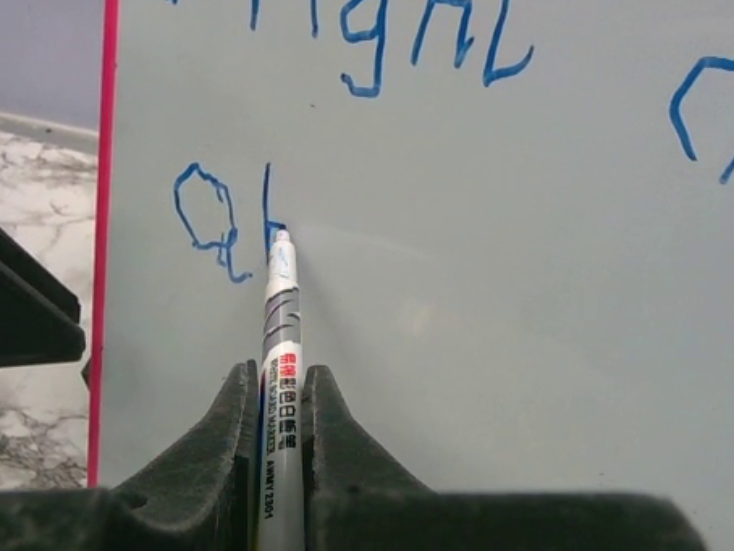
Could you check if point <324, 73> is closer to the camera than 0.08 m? No.
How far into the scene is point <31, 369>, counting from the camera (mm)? ~451 mm.
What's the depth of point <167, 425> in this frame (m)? ~0.253 m.
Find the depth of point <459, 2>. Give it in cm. ~16.6 cm.
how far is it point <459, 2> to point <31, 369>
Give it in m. ~0.419 m.
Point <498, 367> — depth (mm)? ~189 mm.
